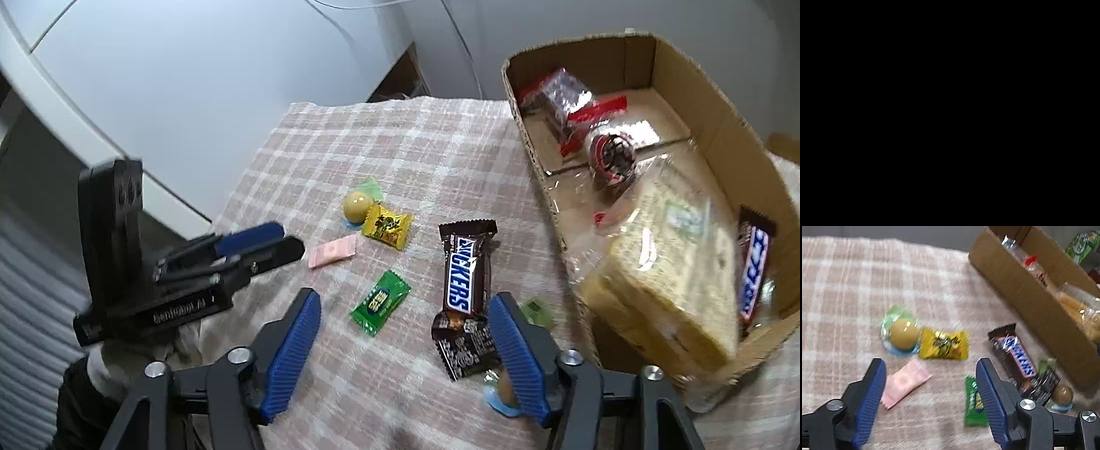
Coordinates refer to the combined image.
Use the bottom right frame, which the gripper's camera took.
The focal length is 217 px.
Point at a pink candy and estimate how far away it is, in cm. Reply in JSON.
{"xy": [905, 382], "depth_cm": 16.5}
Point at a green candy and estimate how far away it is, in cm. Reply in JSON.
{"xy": [973, 404], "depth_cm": 16.8}
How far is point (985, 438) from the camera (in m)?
0.155
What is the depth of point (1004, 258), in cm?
24.7
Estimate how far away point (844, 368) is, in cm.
15.8
